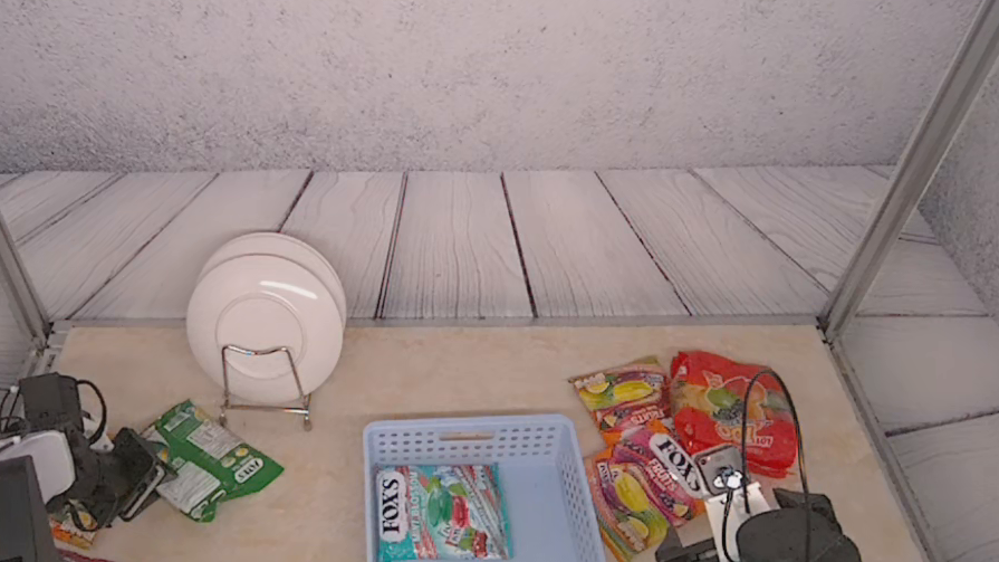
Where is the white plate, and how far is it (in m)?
(265, 313), 1.032 m
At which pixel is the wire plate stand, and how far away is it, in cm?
(306, 416), 110.3 cm
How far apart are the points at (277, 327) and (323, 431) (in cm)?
16.0
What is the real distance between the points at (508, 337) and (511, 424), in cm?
24.1
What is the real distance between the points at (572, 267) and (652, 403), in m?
0.227
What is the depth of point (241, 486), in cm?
104.9
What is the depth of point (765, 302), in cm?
126.0
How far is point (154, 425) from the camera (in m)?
1.089
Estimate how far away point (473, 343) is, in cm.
122.0
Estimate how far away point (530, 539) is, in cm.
99.9
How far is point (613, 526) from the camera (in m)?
1.004
